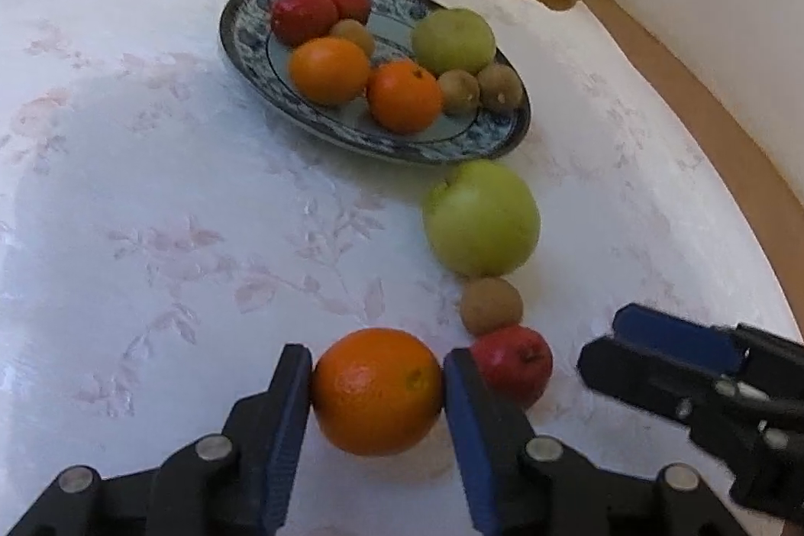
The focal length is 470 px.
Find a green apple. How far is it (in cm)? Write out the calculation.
Pixel: (479, 218)
Edges: (455, 169), (507, 272)
Size in the image = sqrt((507 - 455)^2 + (272 - 169)^2) = 115 px
Physical size ≈ 4.3 cm
Distance = focal length * physical size / size in the image = 470 * 4.3 / 115 = 17.6 cm
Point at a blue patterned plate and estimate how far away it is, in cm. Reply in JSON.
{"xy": [483, 136], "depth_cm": 23.6}
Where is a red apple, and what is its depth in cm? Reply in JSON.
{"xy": [513, 356], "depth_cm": 14.2}
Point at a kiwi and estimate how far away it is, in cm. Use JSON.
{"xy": [492, 305], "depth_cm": 16.2}
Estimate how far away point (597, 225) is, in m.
0.244
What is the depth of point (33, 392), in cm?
11.1
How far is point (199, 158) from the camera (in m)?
0.181
